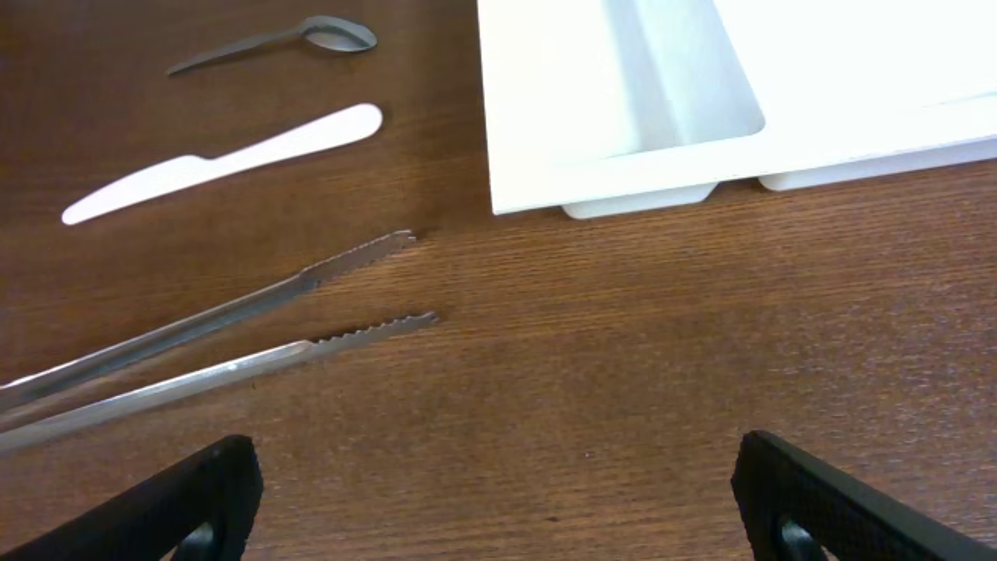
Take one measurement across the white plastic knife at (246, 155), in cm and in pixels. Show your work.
Physical span ≈ 17.5 cm
Endpoints: (67, 208), (382, 115)
Span in the image = √((382 - 67)² + (208 - 115)²) = 328 px
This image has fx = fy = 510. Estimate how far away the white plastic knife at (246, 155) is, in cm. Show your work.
Distance from the camera = focal length × physical span / span in the image = 510 × 17.5 / 328 = 27.2 cm
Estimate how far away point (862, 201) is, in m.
0.194
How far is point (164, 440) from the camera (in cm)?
19.6
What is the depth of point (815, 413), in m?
0.163
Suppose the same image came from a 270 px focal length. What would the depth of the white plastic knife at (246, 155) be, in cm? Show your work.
Distance from the camera = focal length × physical span / span in the image = 270 × 17.5 / 328 = 14.4 cm
